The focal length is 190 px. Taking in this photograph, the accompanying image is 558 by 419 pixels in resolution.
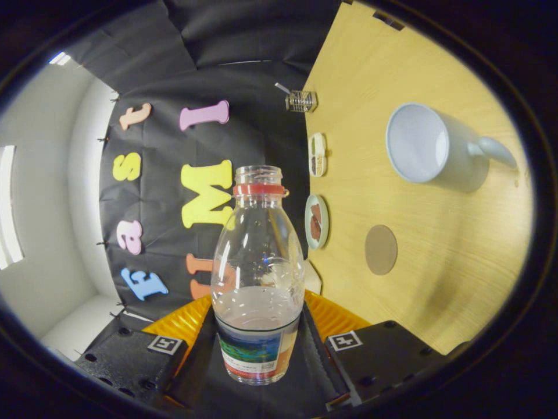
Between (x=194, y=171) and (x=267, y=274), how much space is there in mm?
867

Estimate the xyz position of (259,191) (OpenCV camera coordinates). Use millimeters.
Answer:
(-10, -11, 101)

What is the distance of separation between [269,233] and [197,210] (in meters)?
0.83

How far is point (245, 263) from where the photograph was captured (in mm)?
92

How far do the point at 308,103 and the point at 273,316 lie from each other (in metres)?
0.71

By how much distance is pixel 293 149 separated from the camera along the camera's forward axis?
81.5 centimetres

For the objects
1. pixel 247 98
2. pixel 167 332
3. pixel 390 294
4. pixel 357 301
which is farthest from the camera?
pixel 247 98

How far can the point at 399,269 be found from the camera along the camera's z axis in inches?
9.06

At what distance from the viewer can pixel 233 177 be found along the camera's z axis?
0.82 m

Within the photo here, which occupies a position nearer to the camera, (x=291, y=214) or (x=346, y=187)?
(x=346, y=187)

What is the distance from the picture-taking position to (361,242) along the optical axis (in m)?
0.37

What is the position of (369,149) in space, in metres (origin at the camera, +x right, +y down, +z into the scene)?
(0.179, -0.132, 0.324)

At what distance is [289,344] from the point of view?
3.75 inches

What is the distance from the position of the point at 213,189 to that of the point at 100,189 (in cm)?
85.0

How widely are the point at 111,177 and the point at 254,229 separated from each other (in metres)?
1.25

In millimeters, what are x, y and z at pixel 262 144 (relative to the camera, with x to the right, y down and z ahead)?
(-68, -339, 811)

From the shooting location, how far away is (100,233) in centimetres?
87.0

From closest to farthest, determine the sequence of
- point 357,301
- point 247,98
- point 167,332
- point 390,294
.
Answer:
1. point 167,332
2. point 390,294
3. point 357,301
4. point 247,98

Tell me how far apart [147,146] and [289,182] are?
80.1 centimetres

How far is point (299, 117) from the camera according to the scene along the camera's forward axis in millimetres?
808

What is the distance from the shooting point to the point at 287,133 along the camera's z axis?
2.661 feet

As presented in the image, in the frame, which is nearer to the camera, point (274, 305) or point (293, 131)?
point (274, 305)

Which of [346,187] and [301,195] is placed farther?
[301,195]
